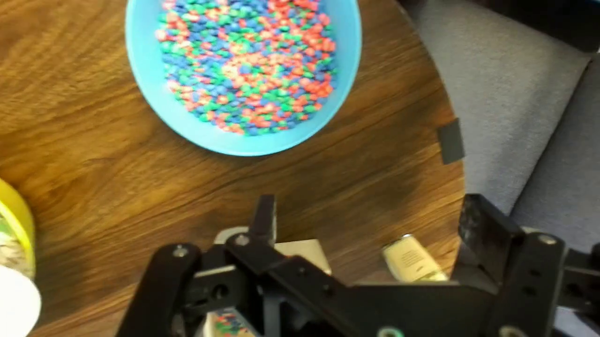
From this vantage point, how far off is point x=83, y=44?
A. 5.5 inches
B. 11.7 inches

B

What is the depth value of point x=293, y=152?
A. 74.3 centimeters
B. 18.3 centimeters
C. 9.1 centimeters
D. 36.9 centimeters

D

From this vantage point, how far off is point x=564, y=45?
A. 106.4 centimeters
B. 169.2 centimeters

A

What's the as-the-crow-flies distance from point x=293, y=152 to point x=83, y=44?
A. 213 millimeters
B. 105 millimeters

A

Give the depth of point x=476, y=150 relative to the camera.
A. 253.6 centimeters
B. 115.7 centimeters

B

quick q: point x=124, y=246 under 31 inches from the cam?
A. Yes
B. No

A

